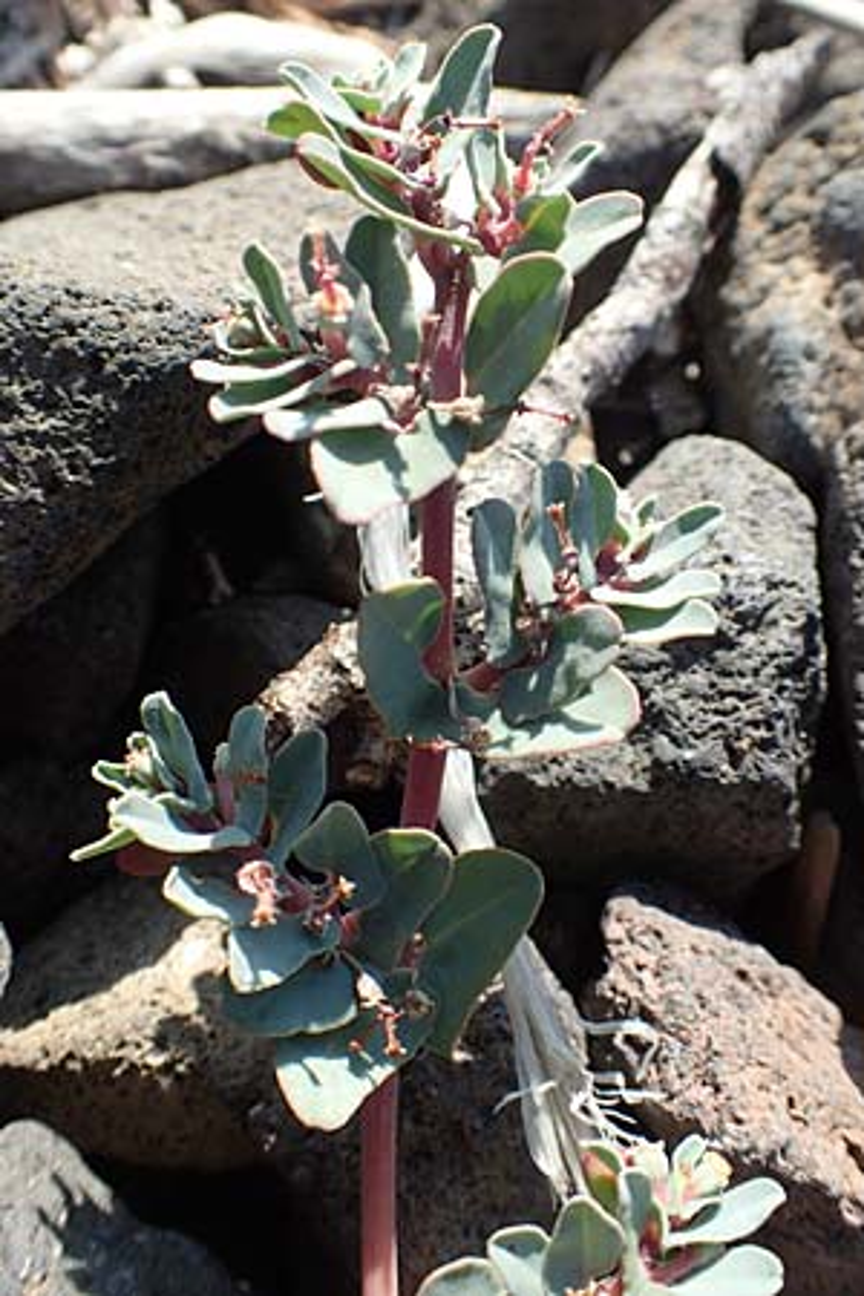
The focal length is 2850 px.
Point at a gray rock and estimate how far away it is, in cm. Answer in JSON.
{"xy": [695, 709], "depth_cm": 36.4}
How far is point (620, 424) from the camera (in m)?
0.44
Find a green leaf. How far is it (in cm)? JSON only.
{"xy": [476, 934], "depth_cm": 29.6}
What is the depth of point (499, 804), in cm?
36.2
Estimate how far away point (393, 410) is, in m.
0.28
